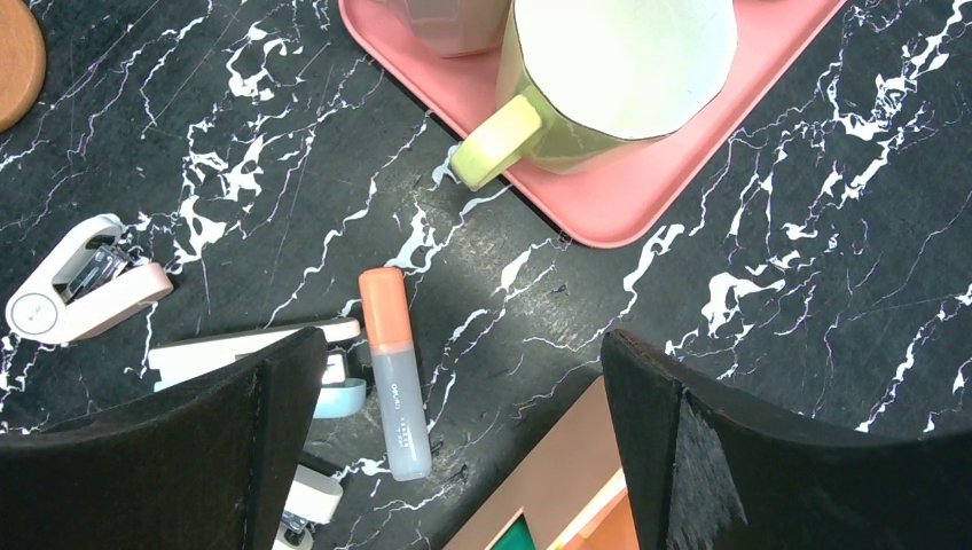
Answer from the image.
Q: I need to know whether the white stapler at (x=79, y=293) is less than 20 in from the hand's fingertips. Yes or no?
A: yes
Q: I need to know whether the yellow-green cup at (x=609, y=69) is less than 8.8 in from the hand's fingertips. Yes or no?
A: yes
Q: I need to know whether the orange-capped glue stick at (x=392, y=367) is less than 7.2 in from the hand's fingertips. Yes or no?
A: yes
